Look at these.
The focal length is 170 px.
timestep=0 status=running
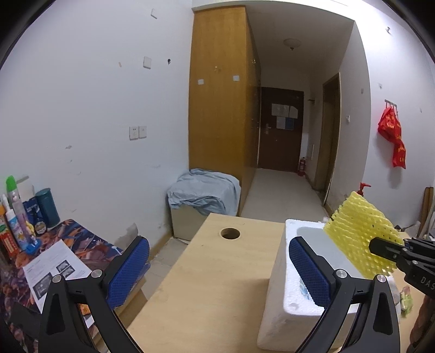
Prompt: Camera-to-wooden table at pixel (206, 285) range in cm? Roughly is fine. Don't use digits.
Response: thirty-two centimetres

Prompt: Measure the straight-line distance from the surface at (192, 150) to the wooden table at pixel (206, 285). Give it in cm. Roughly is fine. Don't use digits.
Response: one hundred fifty-nine centimetres

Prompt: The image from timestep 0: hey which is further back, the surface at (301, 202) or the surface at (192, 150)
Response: the surface at (301, 202)

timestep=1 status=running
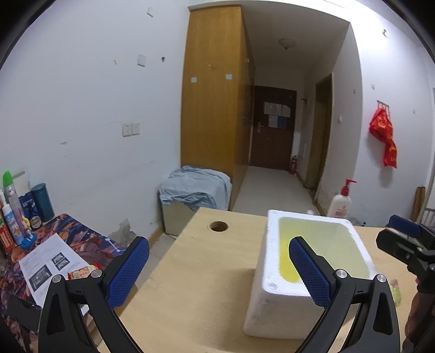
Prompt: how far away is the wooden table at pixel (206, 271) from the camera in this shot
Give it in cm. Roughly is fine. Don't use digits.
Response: thirty-five centimetres

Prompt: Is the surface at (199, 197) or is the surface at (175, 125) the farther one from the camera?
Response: the surface at (175, 125)

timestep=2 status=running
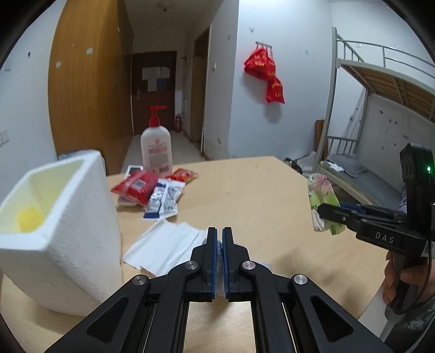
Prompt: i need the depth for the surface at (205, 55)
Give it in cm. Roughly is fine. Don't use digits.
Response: one hundred eighty-six centimetres

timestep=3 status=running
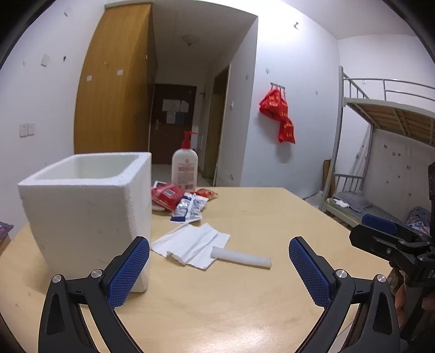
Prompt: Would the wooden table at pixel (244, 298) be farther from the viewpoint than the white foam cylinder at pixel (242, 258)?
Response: no

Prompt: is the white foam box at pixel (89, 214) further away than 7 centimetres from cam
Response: yes

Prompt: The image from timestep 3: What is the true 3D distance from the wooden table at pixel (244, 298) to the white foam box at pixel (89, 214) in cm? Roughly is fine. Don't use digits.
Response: twenty-two centimetres

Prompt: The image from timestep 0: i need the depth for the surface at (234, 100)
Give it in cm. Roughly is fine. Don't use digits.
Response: one hundred forty-five centimetres

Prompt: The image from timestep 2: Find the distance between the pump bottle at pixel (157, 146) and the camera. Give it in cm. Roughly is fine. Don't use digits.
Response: forty centimetres

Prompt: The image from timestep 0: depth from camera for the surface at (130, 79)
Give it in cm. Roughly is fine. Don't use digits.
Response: seventy-nine centimetres

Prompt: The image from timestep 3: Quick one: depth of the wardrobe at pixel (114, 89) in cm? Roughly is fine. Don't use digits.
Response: one hundred nineteen centimetres

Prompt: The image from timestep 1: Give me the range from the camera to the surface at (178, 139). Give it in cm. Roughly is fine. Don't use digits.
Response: one hundred sixty-eight centimetres

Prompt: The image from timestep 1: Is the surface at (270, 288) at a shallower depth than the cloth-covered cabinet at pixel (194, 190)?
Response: yes

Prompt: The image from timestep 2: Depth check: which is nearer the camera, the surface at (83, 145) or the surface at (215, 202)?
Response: the surface at (215, 202)

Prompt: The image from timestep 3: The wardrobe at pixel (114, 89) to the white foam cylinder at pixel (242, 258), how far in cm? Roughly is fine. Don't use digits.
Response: one hundred seventy-eight centimetres

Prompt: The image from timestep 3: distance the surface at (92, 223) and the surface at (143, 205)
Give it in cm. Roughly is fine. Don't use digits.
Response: nine centimetres

